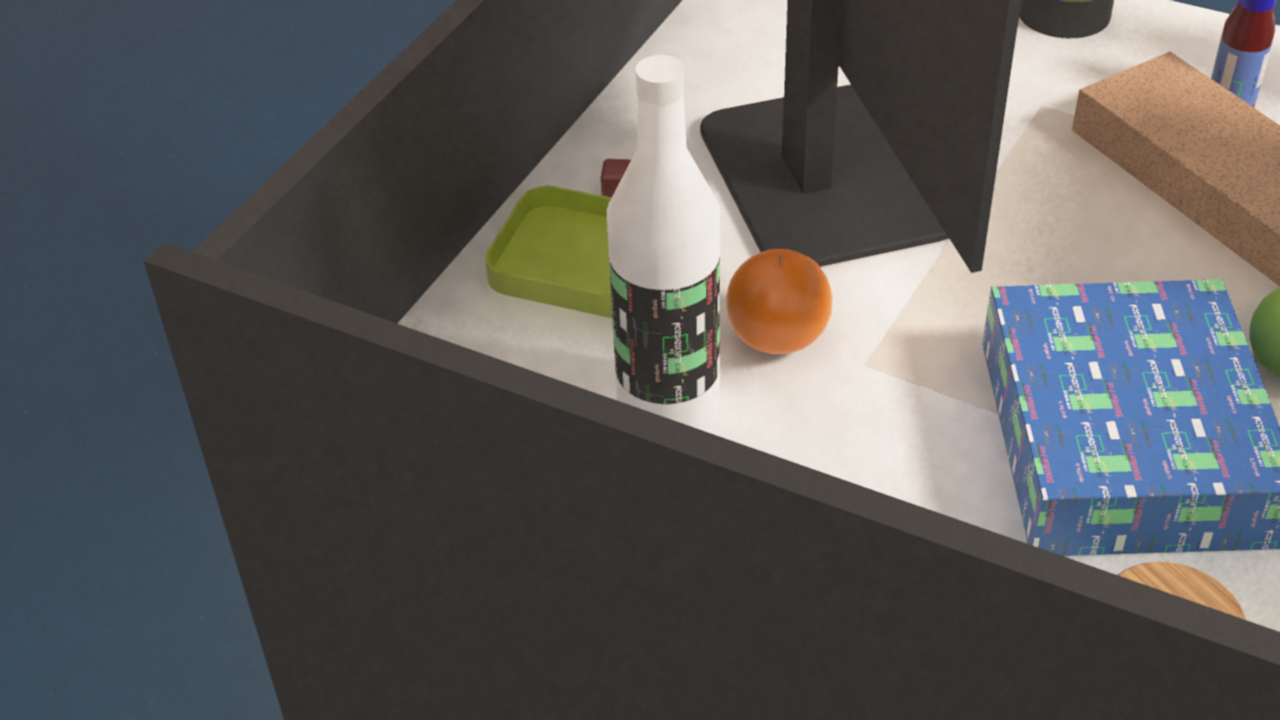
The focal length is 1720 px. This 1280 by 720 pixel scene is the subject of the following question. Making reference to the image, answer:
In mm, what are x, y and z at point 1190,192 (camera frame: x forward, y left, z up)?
(1400, -449, 137)

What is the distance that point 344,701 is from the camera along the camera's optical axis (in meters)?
1.349

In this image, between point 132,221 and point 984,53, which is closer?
point 984,53

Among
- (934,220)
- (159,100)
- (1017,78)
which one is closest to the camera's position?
(934,220)

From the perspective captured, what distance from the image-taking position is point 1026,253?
4.560 feet

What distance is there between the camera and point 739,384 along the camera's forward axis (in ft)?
4.242

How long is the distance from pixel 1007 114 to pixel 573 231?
0.411 metres

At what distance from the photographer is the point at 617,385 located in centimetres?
125.1

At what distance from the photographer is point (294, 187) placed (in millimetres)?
1164

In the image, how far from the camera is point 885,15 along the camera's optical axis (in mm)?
1235

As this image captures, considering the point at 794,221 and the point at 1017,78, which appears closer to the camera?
the point at 794,221

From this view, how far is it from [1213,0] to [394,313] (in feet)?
7.513

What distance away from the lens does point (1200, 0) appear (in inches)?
124.41

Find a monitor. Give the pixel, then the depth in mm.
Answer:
(917, 105), 1211 mm

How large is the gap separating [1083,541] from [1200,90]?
1.651 feet

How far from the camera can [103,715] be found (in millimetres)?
2107

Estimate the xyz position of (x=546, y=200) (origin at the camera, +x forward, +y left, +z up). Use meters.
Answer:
(1.443, 0.079, 0.134)

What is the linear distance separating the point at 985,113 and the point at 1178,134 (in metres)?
0.397

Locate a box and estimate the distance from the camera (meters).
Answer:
[1133,418], 1.173 meters
